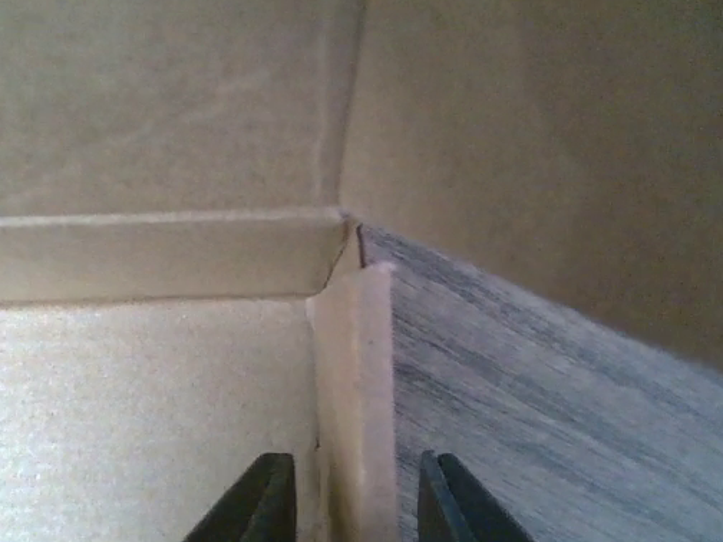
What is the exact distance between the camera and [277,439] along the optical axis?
0.107m

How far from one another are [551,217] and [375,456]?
7.5cm

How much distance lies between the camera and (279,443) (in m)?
0.107

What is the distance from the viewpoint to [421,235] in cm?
12.0

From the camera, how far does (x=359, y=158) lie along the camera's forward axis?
11.9cm

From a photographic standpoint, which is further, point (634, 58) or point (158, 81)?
point (634, 58)

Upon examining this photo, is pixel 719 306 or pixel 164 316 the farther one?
pixel 719 306

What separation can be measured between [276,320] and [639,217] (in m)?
0.085

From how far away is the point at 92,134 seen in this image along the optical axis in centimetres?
10.9

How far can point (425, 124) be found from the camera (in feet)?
0.402

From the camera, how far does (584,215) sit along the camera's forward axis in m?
0.126

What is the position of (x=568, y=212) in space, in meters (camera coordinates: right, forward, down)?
(0.046, 0.126, -0.013)

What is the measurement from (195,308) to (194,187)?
0.080 feet

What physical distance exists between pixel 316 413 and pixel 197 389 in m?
0.023

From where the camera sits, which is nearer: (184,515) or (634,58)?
(184,515)

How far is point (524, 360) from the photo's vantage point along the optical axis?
0.121 m

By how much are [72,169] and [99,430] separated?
0.166 ft

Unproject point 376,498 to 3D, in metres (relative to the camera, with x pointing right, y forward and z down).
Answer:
(0.002, 0.073, 0.030)

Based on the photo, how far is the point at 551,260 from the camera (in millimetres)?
124

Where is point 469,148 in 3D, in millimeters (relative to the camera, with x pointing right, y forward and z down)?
(24, 123, -27)

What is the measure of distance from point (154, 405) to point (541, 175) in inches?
3.71
